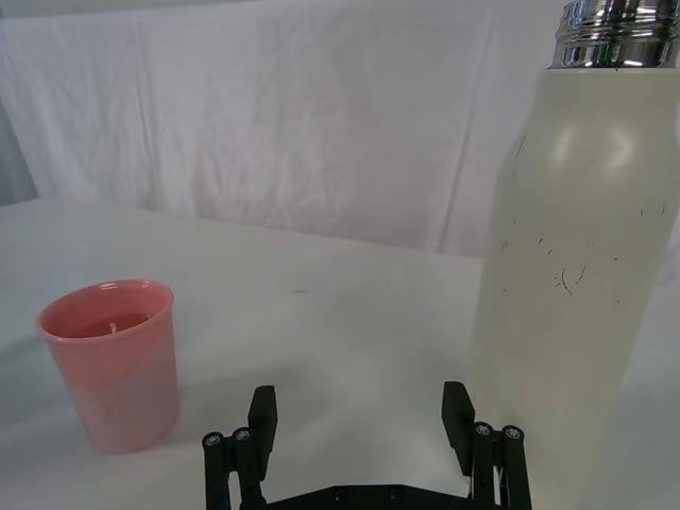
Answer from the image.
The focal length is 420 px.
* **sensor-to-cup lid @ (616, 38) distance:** 5 inches.
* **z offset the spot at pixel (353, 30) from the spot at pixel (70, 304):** 12 inches.
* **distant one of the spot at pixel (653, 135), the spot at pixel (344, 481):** The spot at pixel (344, 481).
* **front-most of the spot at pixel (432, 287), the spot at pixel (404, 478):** The spot at pixel (404, 478).
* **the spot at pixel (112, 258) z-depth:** 20 inches.
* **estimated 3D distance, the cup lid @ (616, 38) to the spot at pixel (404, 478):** 9 inches.
